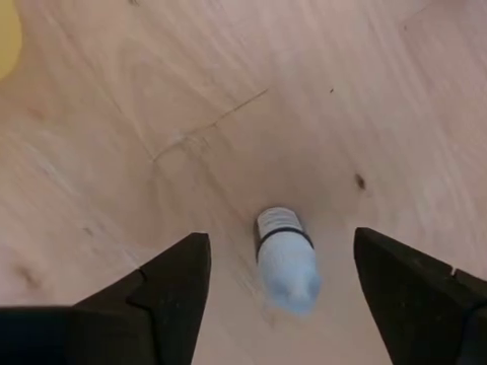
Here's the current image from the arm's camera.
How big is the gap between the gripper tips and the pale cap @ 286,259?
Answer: 0.024 m
